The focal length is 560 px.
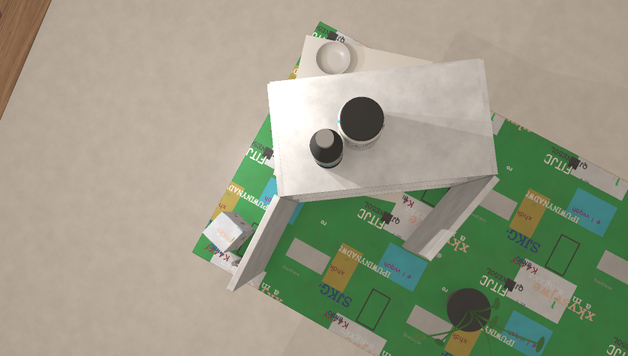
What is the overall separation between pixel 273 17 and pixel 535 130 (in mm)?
1278

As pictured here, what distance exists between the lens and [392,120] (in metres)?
1.149

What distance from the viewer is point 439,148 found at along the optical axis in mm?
1140

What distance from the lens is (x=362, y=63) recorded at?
1.619 meters

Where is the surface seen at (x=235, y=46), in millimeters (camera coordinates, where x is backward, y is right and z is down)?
(-2582, -361, -602)

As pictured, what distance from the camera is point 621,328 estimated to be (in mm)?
1533

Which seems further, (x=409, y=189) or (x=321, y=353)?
(x=321, y=353)

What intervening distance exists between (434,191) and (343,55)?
1.520 feet

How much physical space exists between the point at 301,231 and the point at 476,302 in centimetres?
50.6

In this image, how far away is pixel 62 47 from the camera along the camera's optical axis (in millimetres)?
2622

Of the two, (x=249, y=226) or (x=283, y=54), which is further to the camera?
(x=283, y=54)

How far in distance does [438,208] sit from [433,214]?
32 millimetres

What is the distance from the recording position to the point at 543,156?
5.172ft

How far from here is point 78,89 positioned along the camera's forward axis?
102.50 inches

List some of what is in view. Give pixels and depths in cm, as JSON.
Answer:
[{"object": "box", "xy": [228, 231], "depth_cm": 140.3}, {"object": "jar", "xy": [361, 123], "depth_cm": 101.5}, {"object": "bowl", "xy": [332, 58], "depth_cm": 162.0}, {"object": "bottle", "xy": [326, 148], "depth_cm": 94.6}]

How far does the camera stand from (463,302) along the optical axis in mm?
1460

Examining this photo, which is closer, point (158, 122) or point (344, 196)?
point (344, 196)

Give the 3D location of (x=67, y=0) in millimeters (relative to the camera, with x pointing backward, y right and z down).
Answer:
(-2637, -1155, -830)
